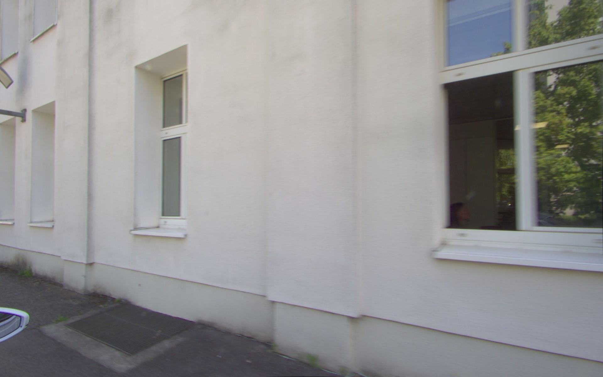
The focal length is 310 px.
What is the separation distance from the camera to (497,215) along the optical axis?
6279 mm

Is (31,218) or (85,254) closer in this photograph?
(85,254)

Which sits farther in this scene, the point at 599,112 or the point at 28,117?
the point at 28,117

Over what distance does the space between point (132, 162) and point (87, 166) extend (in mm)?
1105

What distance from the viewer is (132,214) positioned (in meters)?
4.38

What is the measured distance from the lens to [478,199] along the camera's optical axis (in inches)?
246

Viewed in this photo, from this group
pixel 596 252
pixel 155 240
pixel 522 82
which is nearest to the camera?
pixel 596 252

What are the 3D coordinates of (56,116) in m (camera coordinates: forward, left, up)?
(6.71, 5.34, 1.63)

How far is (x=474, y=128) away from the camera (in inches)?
263

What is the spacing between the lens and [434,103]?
2.30 meters

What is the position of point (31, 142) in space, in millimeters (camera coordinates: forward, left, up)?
(6403, 5608, 1031)

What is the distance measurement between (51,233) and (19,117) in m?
2.96

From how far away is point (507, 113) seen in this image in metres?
6.01

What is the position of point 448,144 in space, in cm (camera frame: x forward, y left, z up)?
(253, -120, 40)

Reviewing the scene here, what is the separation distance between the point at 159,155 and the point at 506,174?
8.74 meters

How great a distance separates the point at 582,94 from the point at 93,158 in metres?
7.94

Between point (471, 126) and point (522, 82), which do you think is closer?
point (522, 82)

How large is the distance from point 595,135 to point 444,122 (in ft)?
16.8

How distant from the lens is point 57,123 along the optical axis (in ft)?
18.8

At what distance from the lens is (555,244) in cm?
223

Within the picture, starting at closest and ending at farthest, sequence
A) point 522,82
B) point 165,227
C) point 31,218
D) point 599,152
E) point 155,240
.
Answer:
point 522,82, point 155,240, point 165,227, point 599,152, point 31,218

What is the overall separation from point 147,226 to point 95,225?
1.08m

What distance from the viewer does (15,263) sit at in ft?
22.0
